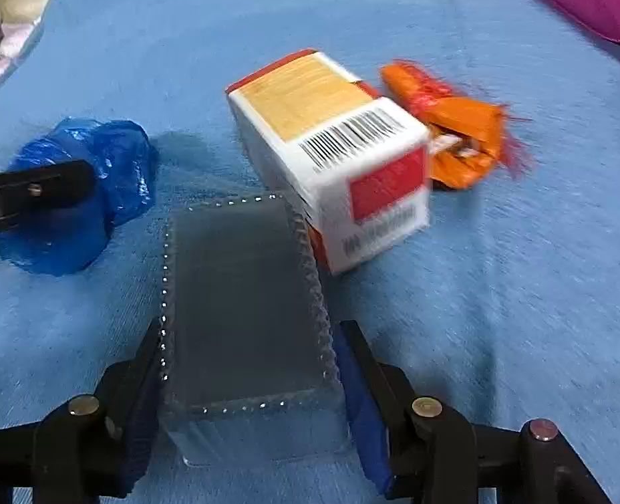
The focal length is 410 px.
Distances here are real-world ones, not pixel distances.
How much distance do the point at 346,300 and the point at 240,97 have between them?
0.090 metres

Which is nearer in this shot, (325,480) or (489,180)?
(325,480)

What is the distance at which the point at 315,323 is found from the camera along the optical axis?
110 millimetres

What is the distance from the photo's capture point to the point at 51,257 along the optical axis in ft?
0.534

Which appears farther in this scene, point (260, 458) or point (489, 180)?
point (489, 180)

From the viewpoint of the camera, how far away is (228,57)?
10.58 inches

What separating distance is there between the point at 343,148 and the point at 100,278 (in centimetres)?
13.1

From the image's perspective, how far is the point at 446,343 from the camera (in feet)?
0.451

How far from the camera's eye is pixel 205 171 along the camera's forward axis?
207 mm

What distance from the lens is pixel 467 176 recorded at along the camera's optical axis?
159mm

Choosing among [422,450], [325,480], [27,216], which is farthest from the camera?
[27,216]

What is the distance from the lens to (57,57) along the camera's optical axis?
13.98 inches

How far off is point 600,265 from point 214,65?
0.266m

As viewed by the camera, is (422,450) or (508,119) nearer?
(422,450)

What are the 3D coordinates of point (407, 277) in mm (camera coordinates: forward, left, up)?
(153, -37, -10)

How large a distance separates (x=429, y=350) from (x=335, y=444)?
4.7 cm

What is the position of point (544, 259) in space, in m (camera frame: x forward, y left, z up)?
(0.147, -0.095, -0.005)

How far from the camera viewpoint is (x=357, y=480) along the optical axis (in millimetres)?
118

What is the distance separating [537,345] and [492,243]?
45 millimetres

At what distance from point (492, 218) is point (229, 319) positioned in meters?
0.114

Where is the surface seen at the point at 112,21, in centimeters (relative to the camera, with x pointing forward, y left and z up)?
(36.8, 21.5, 25.9)

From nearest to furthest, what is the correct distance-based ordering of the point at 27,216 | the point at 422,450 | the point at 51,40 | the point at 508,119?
the point at 422,450
the point at 27,216
the point at 508,119
the point at 51,40

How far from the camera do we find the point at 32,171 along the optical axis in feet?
0.455
